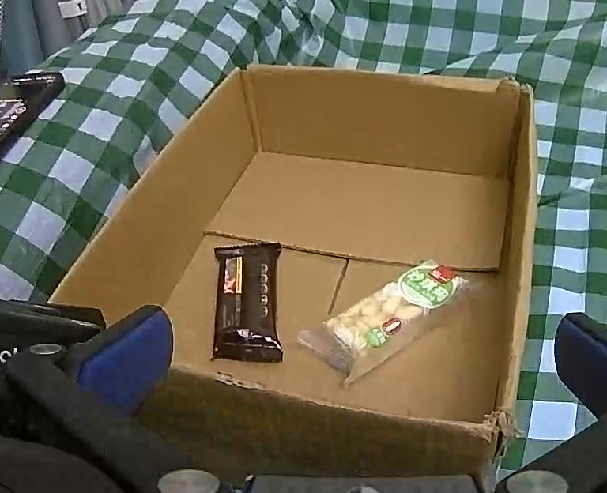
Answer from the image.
The point at (104, 260) is at a depth of 39.4 cm.
The photo places the point at (333, 354) at a depth of 39.8 cm.
The point at (548, 432) has a depth from the camera of 36.5 cm.
The distance between the camera and the point at (43, 423) comes out to 7.9 cm.
